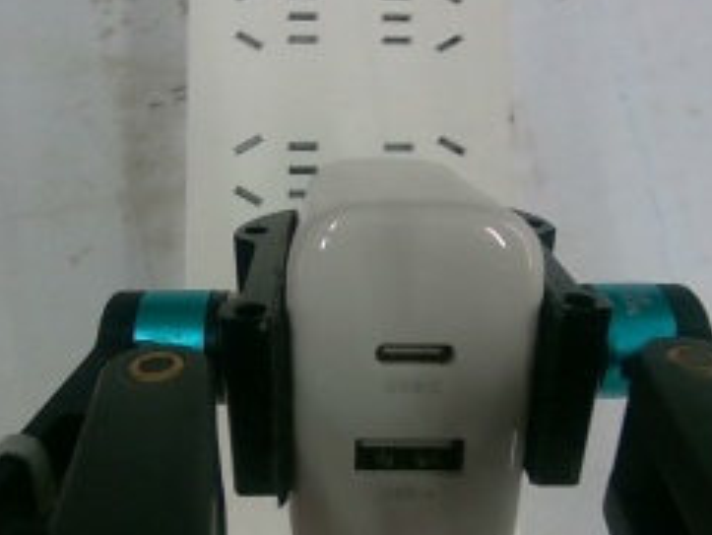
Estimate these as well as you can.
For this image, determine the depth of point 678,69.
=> Roughly 21.1cm
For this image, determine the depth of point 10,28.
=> Roughly 19.7cm
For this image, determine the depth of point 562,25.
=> Roughly 21.0cm
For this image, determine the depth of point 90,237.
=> Roughly 19.1cm
